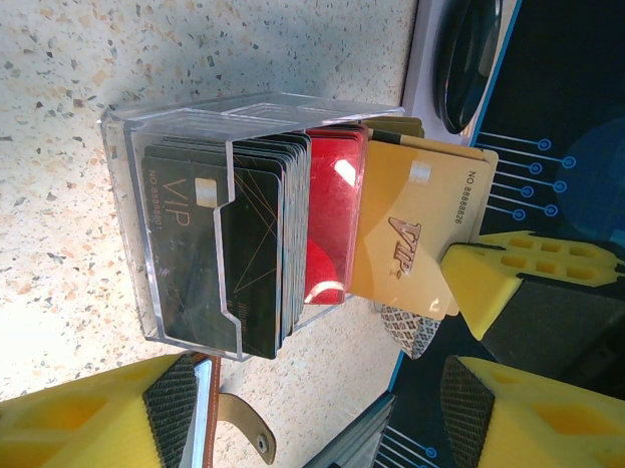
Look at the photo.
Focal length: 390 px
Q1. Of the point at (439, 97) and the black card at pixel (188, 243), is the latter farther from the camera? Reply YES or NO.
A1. NO

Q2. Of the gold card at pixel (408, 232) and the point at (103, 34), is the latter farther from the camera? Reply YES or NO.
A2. NO

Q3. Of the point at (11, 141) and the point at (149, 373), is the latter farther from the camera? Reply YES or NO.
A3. NO

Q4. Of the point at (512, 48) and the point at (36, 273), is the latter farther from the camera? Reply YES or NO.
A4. NO

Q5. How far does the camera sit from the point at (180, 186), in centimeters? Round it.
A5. 14cm

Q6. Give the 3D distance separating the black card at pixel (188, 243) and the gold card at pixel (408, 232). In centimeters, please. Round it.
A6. 10cm

